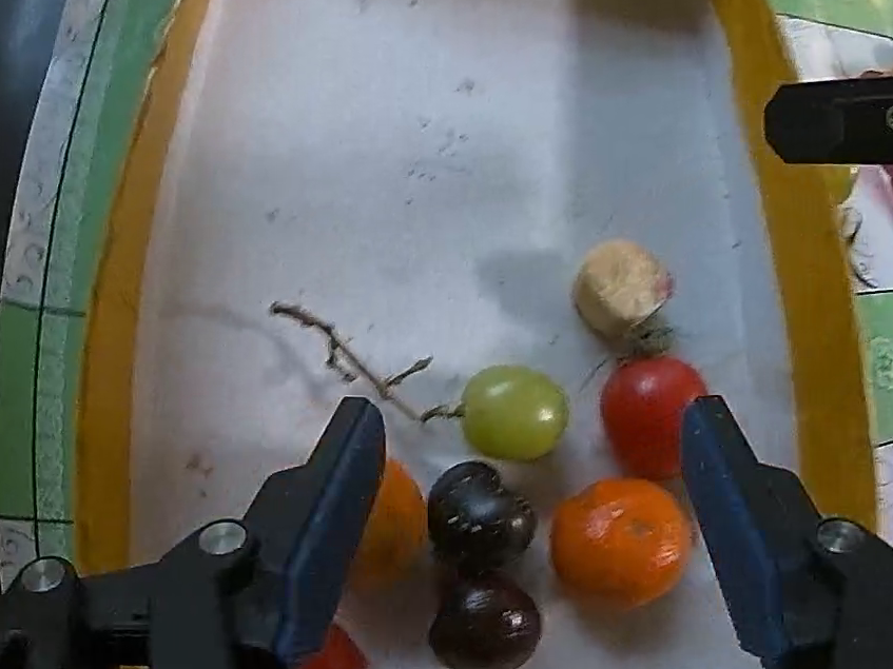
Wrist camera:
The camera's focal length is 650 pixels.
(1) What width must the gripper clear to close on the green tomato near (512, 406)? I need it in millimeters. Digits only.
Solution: 27
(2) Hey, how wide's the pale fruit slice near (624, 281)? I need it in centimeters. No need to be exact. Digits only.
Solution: 3
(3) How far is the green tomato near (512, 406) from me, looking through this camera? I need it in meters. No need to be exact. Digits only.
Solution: 0.16
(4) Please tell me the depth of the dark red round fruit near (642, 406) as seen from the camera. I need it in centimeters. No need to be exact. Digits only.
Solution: 17
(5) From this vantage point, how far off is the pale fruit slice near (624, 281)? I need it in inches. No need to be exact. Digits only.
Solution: 7
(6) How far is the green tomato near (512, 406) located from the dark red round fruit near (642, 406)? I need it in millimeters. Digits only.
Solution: 34
